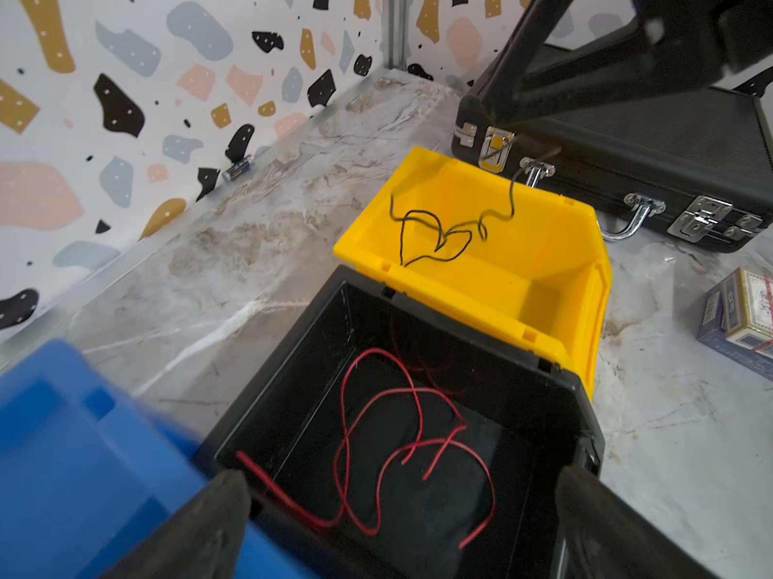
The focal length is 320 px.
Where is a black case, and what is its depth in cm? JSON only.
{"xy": [682, 147], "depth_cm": 30.1}
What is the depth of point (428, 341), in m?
0.183
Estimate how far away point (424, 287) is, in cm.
18.2
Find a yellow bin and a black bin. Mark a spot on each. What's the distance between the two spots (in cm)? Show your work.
Yellow bin: at (524, 286), depth ≈ 27.4 cm
Black bin: at (521, 401), depth ≈ 18.2 cm
Difference in the image plane ≈ 7.4 cm
Depth difference = 27.4 - 18.2 = 9.2 cm
Distance = √(difference in the image plane² + depth difference²) = √(7.4² + 9.2²) = 11.8 cm
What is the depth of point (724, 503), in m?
0.205
